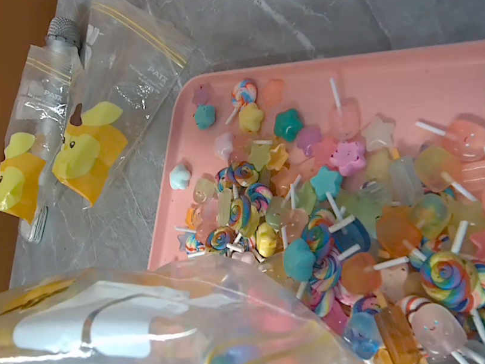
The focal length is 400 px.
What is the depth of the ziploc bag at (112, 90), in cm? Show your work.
Real size: about 19.8 cm
Edges: (70, 188), (147, 13)
Apparent size = sqrt((147 - 70)^2 + (188 - 13)^2) = 191 px
Distance from the camera = focal length * real size / apparent size = 400 * 19.8 / 191 = 41.5 cm
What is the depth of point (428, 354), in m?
0.20
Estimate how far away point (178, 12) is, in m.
0.45
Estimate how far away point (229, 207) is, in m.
0.32
